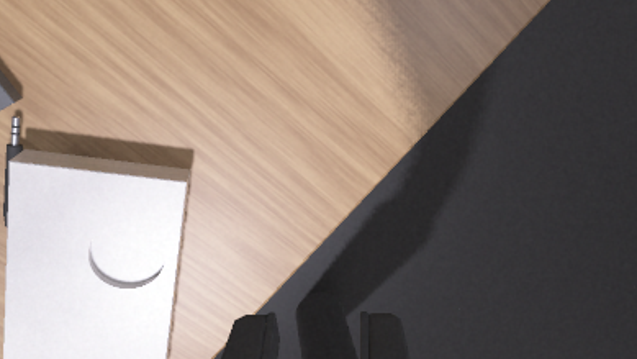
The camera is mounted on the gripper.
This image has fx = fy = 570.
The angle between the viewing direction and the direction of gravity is 20 deg.
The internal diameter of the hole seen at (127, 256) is 4 centimeters.
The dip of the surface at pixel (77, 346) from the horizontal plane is 0 deg.
